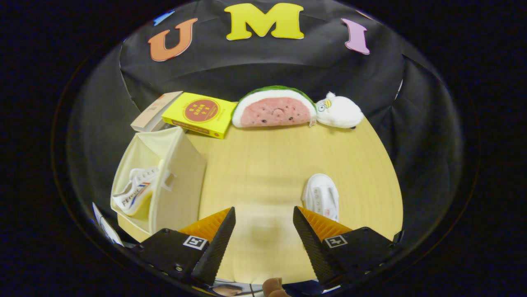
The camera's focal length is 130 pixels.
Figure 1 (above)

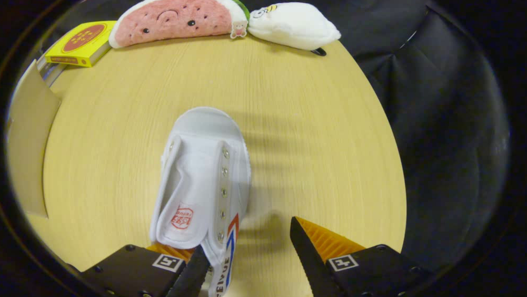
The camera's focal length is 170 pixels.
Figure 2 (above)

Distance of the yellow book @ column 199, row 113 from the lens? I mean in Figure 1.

0.420 metres

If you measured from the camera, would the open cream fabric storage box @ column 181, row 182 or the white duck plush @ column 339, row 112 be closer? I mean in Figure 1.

the open cream fabric storage box

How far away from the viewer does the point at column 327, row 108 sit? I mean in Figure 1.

0.435 metres

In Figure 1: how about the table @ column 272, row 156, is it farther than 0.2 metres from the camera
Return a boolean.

true

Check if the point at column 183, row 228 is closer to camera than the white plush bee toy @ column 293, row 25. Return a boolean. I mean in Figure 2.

true

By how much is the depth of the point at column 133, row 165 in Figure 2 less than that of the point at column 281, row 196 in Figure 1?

0.162 metres

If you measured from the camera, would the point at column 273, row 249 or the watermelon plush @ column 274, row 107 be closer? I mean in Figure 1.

the point at column 273, row 249

